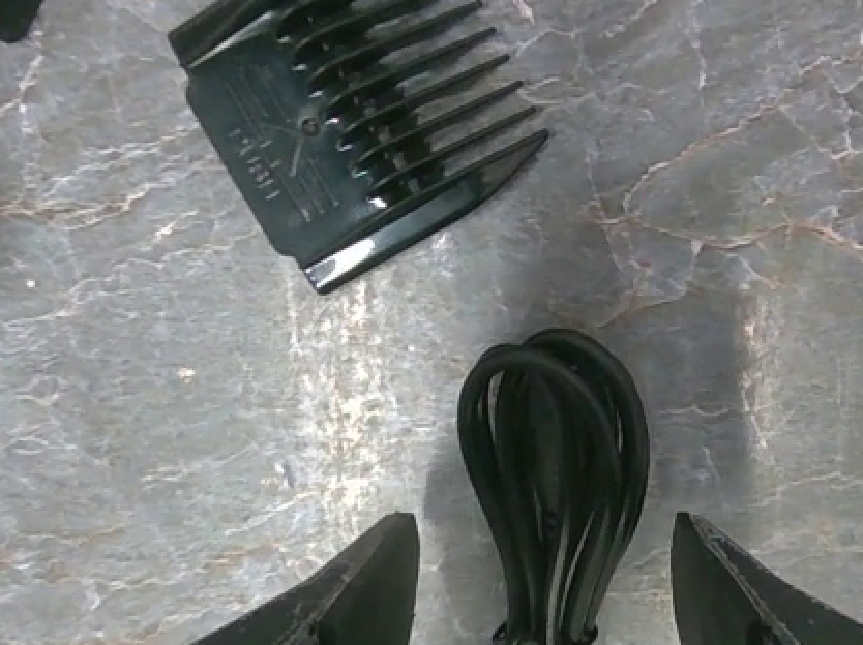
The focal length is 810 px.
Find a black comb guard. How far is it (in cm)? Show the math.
Pixel: (336, 94)
Edges: (230, 170), (471, 29)
Apparent span = √((471 − 230)² + (170 − 29)²) = 279 px
Physical span ≈ 4.8 cm
Distance from the camera = focal length × physical span ÷ apparent span = 810 × 4.8 ÷ 279 = 13.9 cm
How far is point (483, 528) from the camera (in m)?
0.163
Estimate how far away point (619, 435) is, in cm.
14.0
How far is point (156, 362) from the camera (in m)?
0.157
